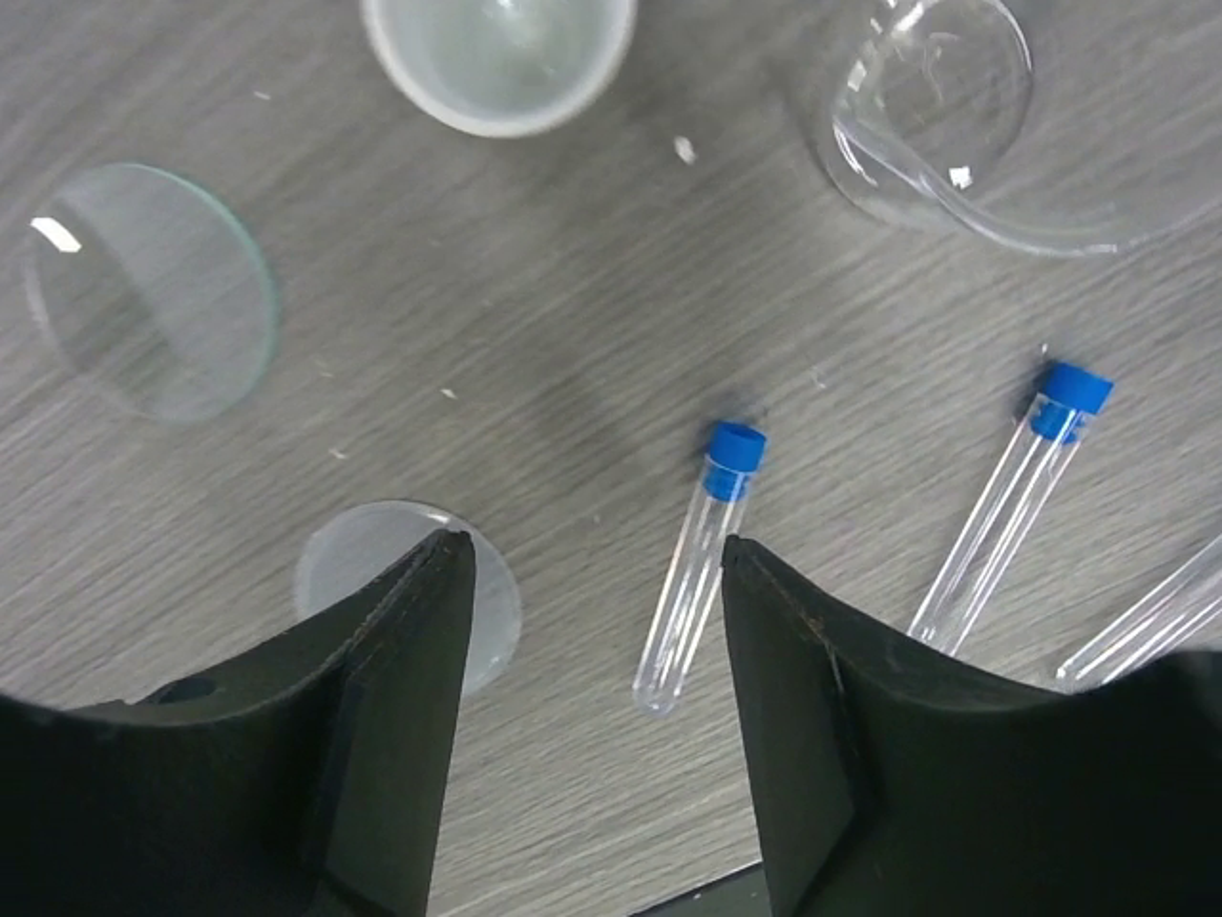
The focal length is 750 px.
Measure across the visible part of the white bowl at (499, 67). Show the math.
Actual size: about 4.1 cm
Edges: (384, 68), (617, 68)
Size in pixels = 617 - 384 = 233 px
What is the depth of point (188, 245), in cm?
17.9
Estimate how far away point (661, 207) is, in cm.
17.1
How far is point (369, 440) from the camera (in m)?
0.194
